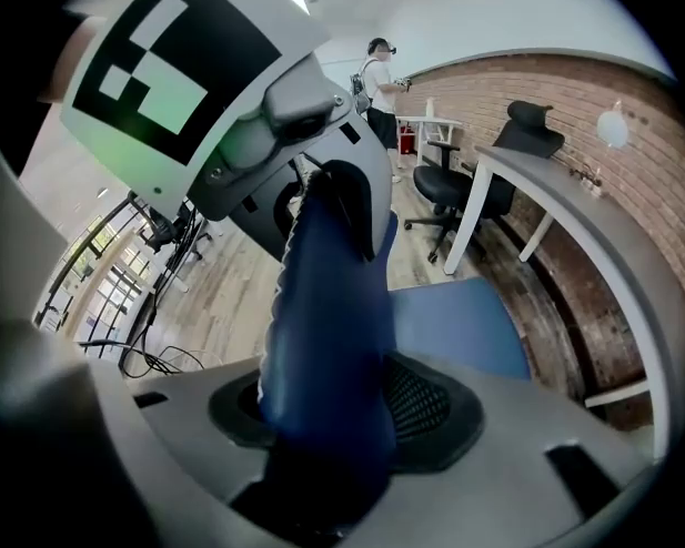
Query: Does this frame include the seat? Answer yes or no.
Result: yes
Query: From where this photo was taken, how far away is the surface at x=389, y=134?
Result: 1.410 m
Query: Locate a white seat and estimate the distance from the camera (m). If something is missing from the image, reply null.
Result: null
